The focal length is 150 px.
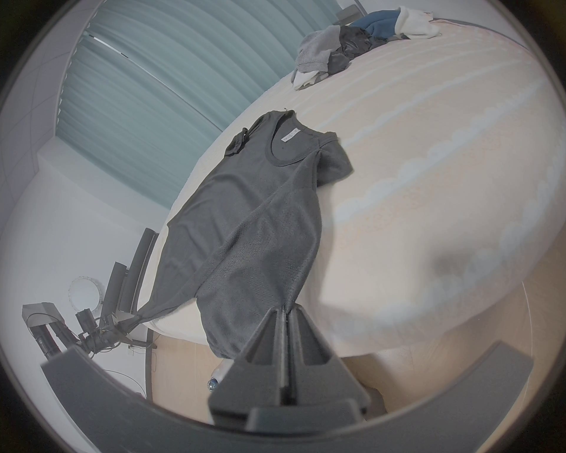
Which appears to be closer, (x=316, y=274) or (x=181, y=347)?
(x=316, y=274)

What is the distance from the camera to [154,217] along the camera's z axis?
6.346ft

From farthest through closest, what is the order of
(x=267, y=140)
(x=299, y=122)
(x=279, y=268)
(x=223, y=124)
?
(x=223, y=124) → (x=267, y=140) → (x=299, y=122) → (x=279, y=268)

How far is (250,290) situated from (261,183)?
13.5cm

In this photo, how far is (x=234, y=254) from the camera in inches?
6.16

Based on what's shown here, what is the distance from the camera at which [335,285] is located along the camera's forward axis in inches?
3.59

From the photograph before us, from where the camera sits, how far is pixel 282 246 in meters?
0.121

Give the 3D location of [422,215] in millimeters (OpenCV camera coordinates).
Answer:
(84, -7, 72)

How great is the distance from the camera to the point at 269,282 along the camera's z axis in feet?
0.374

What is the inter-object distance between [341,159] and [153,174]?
2.505 m

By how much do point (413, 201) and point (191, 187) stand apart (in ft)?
2.724

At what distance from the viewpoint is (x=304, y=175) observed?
12.7 centimetres

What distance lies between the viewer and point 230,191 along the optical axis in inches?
10.01

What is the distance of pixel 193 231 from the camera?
0.978 ft

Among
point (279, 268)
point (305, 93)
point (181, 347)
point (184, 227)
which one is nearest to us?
point (279, 268)

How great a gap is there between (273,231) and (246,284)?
5.3cm

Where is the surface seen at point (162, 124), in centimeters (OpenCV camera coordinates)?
(-131.6, -110.9, 120.4)

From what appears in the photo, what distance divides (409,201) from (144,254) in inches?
99.83

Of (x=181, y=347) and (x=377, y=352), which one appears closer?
(x=377, y=352)

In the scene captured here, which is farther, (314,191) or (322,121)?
(322,121)

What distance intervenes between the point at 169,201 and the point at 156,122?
1273 mm

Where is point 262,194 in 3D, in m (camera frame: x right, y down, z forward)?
(-0.025, -0.039, 0.184)

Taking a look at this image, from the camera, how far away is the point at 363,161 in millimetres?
117
